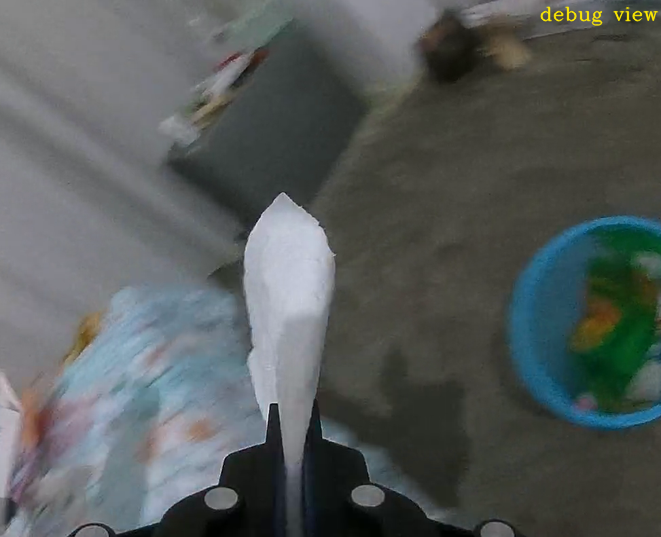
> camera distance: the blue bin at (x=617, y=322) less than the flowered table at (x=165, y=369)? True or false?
False
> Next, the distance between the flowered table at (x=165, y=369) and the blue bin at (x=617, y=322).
As the crow flies, the flowered table at (x=165, y=369) to the blue bin at (x=617, y=322) is 505 mm.
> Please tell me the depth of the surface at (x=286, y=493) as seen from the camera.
The surface at (x=286, y=493) appears at a camera distance of 81 mm.
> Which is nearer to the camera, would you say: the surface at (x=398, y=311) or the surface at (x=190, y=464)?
Between the surface at (x=190, y=464) and the surface at (x=398, y=311), the nearer to the camera turns out to be the surface at (x=190, y=464).
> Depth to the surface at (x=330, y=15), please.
The depth of the surface at (x=330, y=15) is 1178 mm.
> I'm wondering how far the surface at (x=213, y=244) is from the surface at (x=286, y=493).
Measured point to point, the surface at (x=286, y=493) and the surface at (x=213, y=244) are 1316 mm apart.
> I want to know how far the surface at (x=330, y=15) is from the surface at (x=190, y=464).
A string stretched from the surface at (x=330, y=15) to the surface at (x=190, y=464) would measure 1340 mm.
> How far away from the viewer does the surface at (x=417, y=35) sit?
From the lens, the surface at (x=417, y=35) is about 1296 mm away.
